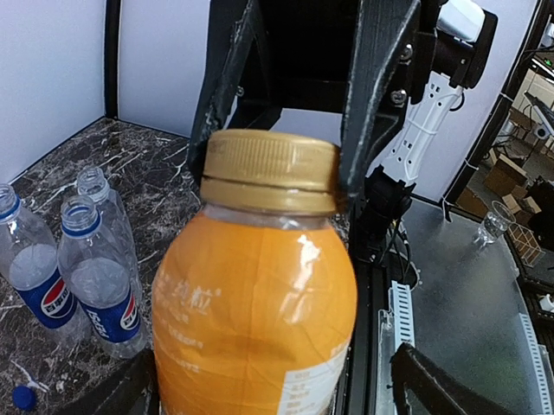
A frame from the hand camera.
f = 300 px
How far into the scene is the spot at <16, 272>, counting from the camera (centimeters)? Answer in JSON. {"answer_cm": 18.9}
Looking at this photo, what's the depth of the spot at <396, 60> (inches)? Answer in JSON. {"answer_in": 3.1}
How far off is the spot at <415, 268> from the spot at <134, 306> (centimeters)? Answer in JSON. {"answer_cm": 50.6}
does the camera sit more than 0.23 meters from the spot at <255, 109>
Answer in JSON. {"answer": false}
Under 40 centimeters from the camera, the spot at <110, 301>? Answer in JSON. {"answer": true}
